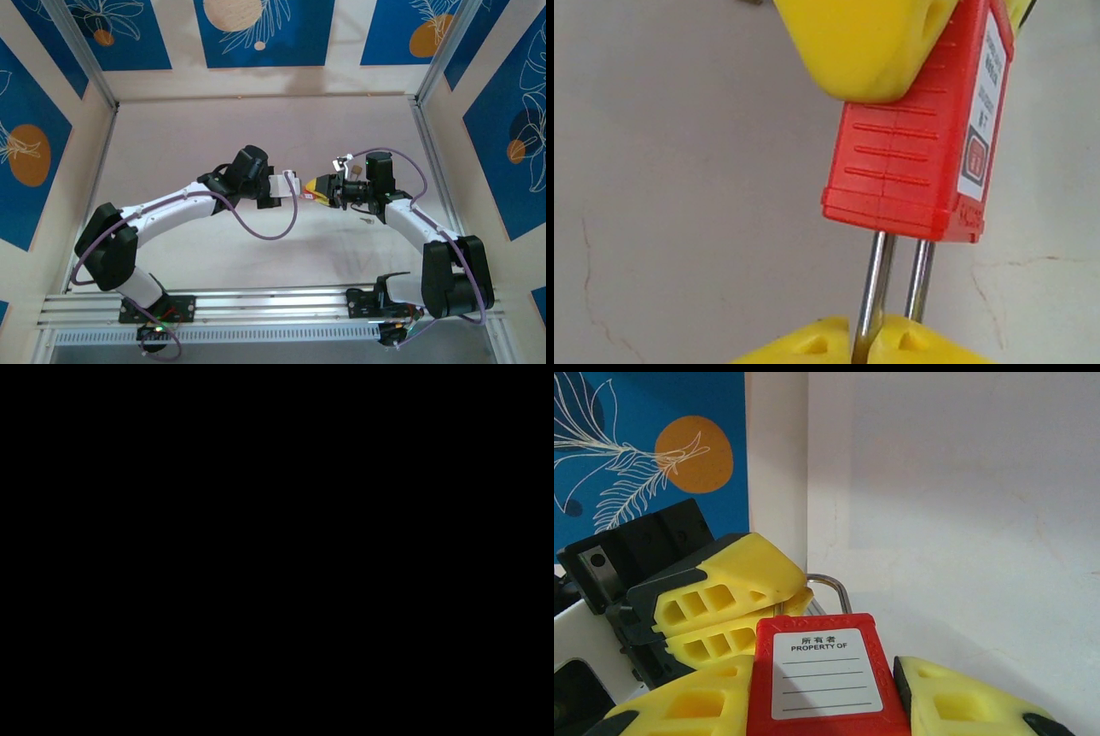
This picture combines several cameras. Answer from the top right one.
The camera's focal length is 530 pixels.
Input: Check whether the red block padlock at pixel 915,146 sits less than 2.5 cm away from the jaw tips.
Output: No.
